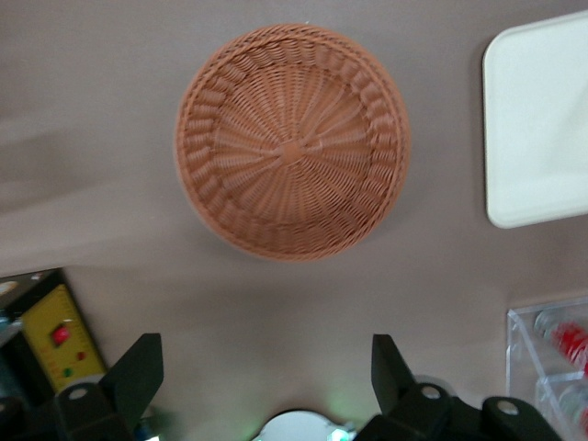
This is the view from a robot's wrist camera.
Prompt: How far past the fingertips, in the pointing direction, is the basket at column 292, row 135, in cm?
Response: 33.8 cm

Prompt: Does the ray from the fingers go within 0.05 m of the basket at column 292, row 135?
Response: no

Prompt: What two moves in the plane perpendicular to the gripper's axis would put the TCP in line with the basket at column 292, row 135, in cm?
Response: right by 0.9 cm, then up by 11.8 cm

